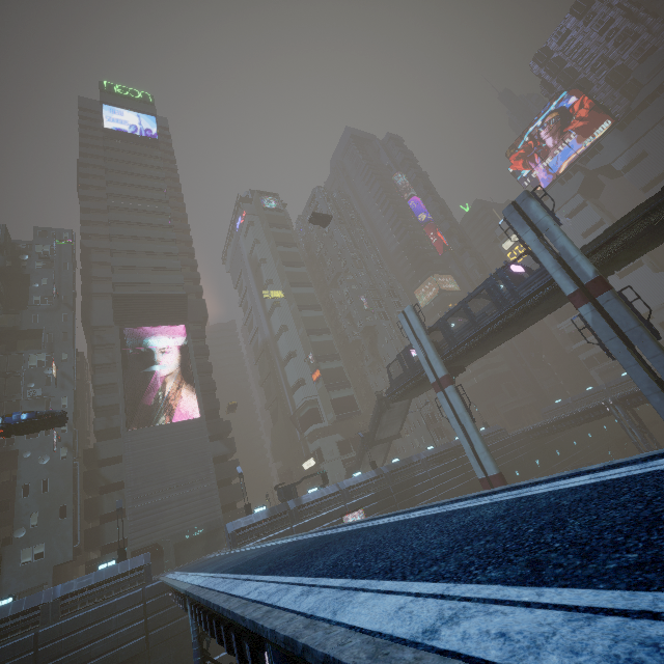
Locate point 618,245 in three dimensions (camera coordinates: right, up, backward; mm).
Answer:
(18010, 5439, -20844)

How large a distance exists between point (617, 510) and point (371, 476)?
37.6 m

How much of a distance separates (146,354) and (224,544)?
3762 cm

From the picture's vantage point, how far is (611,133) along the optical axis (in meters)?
71.8

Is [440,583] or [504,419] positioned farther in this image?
[504,419]

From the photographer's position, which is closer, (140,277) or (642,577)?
(642,577)

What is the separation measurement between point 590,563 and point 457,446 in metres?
47.5

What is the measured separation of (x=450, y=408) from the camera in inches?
1200

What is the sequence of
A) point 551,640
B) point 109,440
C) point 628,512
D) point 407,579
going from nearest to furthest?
point 551,640, point 628,512, point 407,579, point 109,440

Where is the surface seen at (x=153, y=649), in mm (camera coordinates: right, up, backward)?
(-12466, -22149, -23125)

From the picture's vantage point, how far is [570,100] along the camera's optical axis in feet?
255

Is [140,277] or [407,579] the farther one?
[140,277]

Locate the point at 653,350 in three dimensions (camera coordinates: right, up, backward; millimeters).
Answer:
(18059, -1021, -18672)

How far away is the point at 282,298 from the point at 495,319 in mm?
50781

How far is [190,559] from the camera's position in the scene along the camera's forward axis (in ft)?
116

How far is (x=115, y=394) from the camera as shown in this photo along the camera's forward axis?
43094 millimetres

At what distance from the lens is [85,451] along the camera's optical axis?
38.6 meters

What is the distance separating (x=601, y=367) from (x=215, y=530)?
85405 millimetres

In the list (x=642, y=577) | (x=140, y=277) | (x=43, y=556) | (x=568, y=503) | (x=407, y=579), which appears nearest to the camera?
(x=642, y=577)

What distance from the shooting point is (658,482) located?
3.27 m

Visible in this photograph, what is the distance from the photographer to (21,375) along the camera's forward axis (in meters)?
38.6

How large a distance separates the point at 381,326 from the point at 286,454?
3409 cm

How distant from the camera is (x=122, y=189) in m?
54.0
